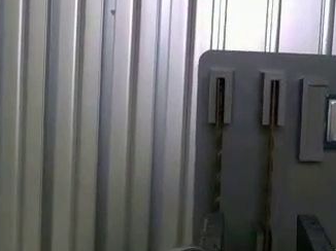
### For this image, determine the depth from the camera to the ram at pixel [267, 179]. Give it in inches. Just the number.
11.3

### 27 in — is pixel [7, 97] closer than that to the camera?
Yes

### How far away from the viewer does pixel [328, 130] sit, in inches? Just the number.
10.5

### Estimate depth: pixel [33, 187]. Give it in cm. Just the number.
31.9

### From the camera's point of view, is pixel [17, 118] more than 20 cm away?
Yes

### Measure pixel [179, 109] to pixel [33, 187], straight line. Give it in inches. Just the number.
4.8

